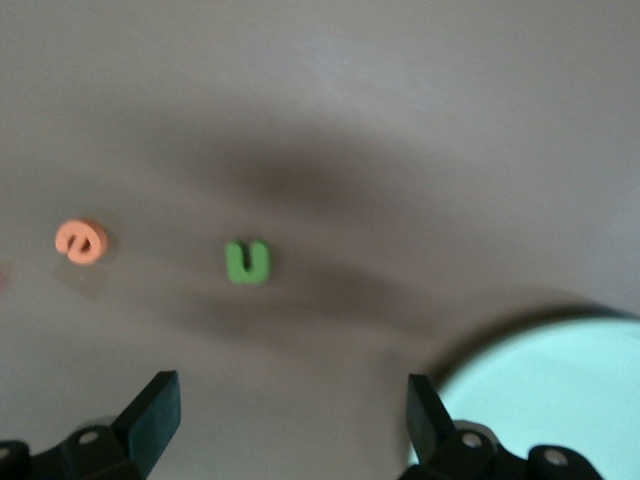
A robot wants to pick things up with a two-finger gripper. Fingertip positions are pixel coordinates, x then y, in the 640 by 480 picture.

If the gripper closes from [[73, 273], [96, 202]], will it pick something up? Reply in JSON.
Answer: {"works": true}

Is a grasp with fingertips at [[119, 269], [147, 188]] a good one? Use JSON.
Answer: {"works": false, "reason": "misses"}

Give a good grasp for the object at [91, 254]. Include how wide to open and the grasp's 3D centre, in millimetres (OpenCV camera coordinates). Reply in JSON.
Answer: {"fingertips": [[63, 203], [106, 275]], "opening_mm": 48, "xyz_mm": [-140, -1, 227]}

